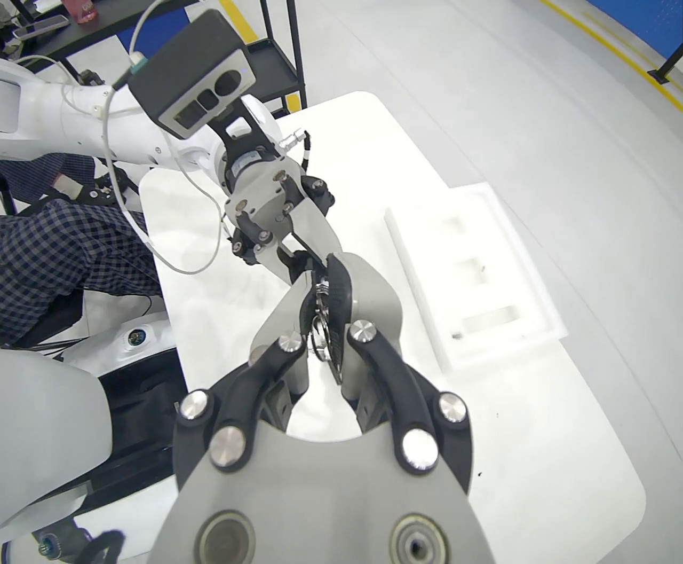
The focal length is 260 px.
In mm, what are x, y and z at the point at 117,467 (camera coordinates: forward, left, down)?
(597, 538, 504)

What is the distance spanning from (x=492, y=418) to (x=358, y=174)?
508 millimetres

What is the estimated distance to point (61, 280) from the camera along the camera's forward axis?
559 millimetres

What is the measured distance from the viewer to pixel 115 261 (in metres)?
0.64

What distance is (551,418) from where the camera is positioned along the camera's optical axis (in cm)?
37.5

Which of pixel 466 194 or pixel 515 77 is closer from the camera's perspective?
pixel 466 194

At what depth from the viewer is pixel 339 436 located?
385mm

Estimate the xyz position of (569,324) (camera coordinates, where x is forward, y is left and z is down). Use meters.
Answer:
(0.968, -0.982, 0.228)

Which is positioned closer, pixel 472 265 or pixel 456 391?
pixel 456 391

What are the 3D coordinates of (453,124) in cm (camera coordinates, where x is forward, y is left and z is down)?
(135.1, -67.8, -79.2)

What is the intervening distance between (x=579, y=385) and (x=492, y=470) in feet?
0.68

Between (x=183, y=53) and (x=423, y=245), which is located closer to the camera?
(x=183, y=53)

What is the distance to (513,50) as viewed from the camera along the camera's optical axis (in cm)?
157.1

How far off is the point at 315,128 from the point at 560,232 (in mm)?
1223

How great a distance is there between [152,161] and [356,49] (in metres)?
1.91

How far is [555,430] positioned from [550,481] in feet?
0.25

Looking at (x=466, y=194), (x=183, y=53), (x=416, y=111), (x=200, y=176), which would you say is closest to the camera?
(x=183, y=53)

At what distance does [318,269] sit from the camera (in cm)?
16.4

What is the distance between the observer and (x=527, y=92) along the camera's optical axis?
1425mm

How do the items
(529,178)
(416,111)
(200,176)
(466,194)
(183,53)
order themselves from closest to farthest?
(183,53)
(466,194)
(200,176)
(529,178)
(416,111)

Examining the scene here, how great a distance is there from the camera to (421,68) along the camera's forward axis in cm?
152.4

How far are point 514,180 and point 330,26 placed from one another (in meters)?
1.65

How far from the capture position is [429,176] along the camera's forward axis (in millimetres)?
531
